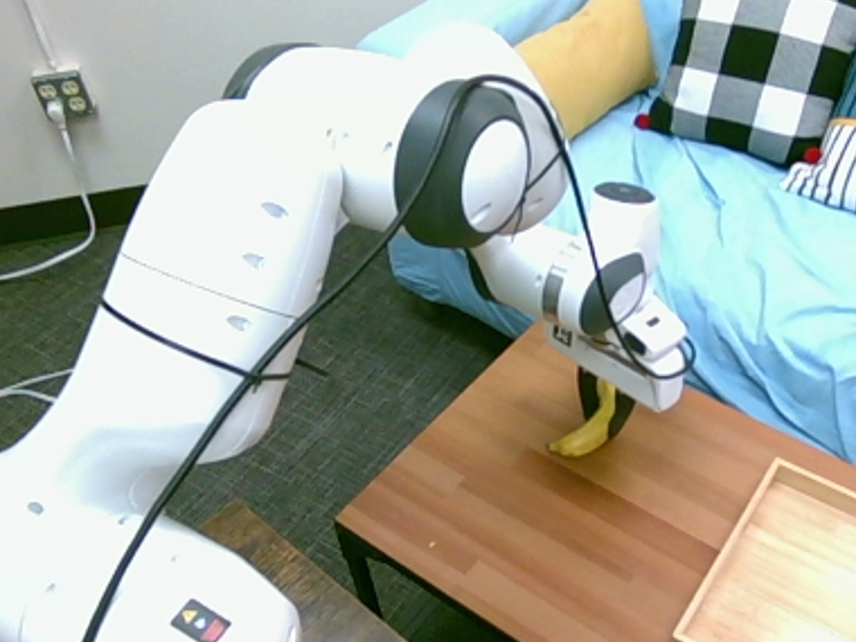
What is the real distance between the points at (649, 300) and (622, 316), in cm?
10.1
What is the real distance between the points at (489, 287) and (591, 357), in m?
0.203
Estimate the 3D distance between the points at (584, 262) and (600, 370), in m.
0.226
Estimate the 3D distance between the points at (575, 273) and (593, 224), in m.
0.066
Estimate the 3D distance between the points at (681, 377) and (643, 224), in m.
0.200
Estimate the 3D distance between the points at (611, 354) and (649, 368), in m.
0.071
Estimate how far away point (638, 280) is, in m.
0.947
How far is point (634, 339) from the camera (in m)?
1.021
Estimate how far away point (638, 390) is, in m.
1.078
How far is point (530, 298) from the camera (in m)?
0.950
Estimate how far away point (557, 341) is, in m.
1.157
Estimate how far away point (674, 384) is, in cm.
105.4
